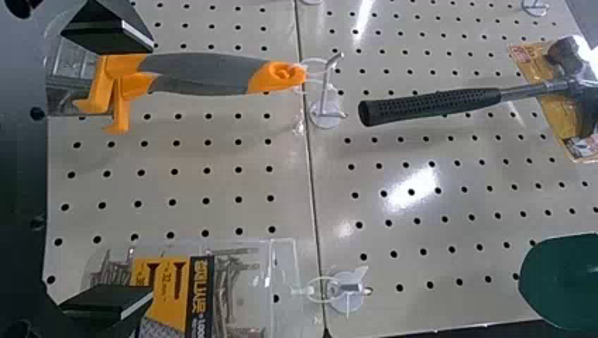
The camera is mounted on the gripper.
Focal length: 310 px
Tell me the distance from the viewpoint to point 428,175. Report lengths in inches. Answer: ~12.4 inches
Tell me the distance from the viewpoint to point 192,313. Report lengths in inches. Answer: ~6.4 inches
Tell me the distance from the viewpoint to point 357,202. Report lengths in inches. Answer: ~11.7 inches
Tell me the distance from the viewpoint to point 112,102. Report lengths in inches. Answer: ~9.3 inches
Tell me the distance from the viewpoint to point 463,133. Report lengths in inches. Answer: ~13.3 inches
Tell me the distance from the viewpoint to point 98,100. Report lengths in inches. Answer: ~8.1 inches
